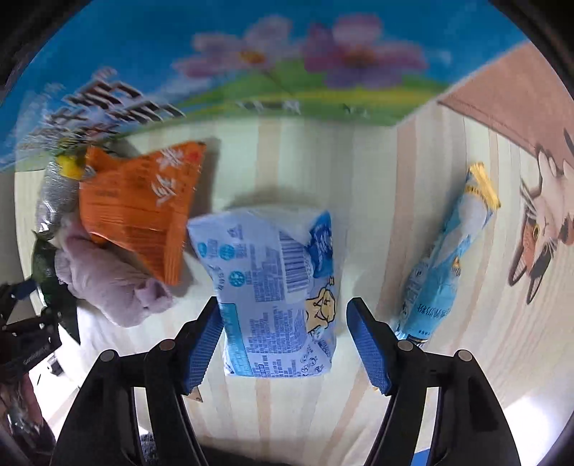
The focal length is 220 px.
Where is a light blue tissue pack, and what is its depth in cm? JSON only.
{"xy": [268, 259], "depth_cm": 8.8}
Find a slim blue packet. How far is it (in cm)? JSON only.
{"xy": [431, 287], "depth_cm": 10.2}
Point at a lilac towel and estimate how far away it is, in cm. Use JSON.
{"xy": [124, 293], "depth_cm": 11.8}
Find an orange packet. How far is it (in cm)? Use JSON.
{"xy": [136, 203], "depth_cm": 9.4}
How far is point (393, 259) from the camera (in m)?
0.119
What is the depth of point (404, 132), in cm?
10.2
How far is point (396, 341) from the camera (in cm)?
7.4
